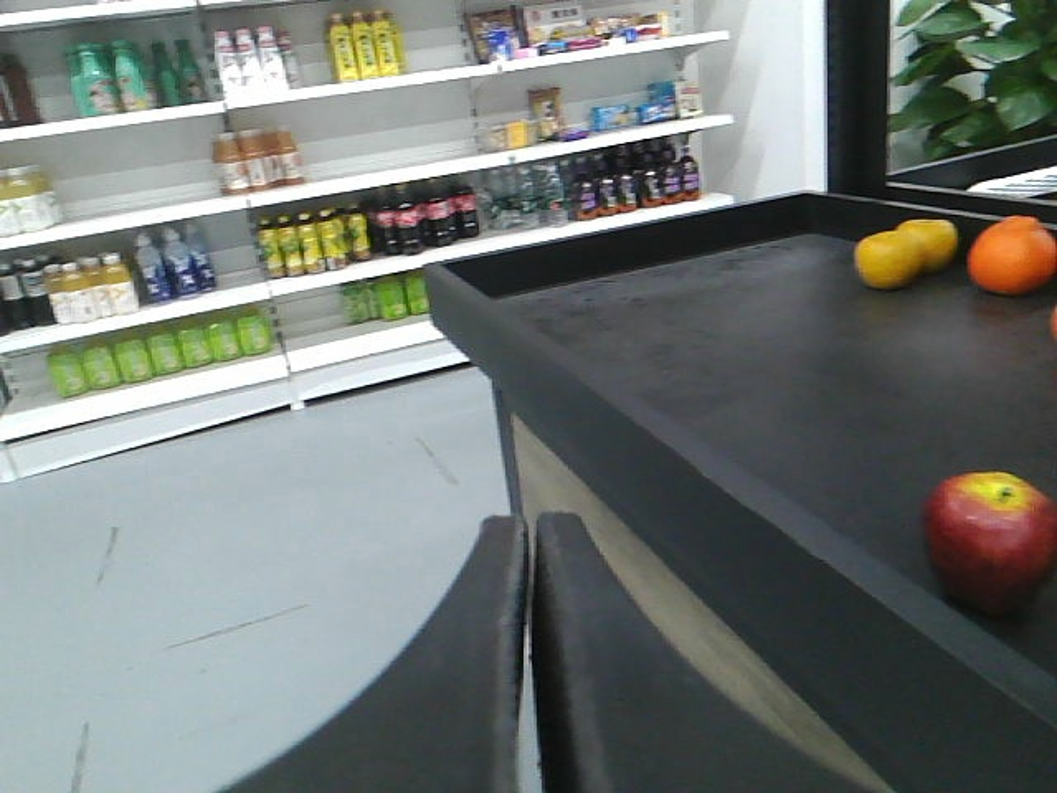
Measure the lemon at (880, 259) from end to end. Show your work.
Physical size ≈ 8.8 cm
Edge pixels: (856, 259), (924, 259)
Apparent size = 924 − 856 = 68 px
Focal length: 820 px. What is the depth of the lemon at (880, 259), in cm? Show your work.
Distance from the camera = focal length × physical size / apparent size = 820 × 8.8 / 68 = 106.1 cm
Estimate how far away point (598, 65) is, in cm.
326.5
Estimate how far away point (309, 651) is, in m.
1.627
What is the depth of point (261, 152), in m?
2.785
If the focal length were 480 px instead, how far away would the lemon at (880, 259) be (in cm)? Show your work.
Distance from the camera = focal length × physical size / apparent size = 480 × 8.8 / 68 = 62.1 cm
